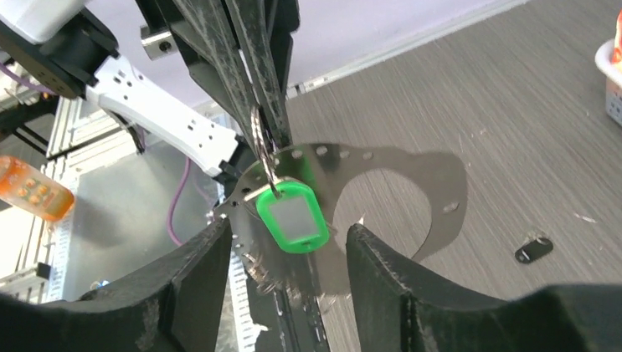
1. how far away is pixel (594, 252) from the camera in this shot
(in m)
0.460
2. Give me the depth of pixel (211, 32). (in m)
0.122
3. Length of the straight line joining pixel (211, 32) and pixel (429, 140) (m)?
0.542
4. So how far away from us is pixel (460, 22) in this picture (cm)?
74.6
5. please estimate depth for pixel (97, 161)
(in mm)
820
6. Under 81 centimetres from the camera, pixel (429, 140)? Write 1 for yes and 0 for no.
1
